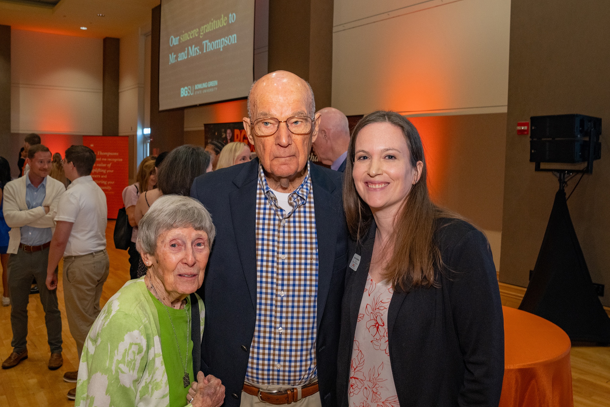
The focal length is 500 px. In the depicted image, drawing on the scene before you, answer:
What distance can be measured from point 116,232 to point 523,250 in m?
4.13

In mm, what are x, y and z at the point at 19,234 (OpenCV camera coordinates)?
(-2292, 246, 3903)

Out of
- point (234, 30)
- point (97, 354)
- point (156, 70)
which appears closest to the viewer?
point (97, 354)

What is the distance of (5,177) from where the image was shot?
17.0 feet

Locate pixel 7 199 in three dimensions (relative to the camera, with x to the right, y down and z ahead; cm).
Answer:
(-242, -3, 394)

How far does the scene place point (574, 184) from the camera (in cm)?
499

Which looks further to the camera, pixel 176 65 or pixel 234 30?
pixel 176 65

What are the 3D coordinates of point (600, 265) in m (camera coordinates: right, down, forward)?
(2.82, 0.59, 4.86)

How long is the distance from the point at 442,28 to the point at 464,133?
4.19 feet

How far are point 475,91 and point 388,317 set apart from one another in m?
4.85

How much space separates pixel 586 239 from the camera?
494cm

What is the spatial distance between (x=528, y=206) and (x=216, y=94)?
5.34 m

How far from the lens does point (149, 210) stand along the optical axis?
149 centimetres

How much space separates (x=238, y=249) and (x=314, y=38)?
592 cm

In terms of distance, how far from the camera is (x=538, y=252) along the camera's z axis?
5.28 metres

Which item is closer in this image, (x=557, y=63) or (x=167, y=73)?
(x=557, y=63)

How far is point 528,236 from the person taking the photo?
533cm

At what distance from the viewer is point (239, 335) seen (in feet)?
5.13

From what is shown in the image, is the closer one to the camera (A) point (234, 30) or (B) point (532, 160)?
(B) point (532, 160)

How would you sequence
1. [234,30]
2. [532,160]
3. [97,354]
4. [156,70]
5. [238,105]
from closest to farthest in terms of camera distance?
[97,354] → [532,160] → [234,30] → [238,105] → [156,70]

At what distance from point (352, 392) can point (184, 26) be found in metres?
9.26

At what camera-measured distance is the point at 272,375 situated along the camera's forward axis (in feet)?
5.21

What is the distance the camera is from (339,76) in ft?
23.7
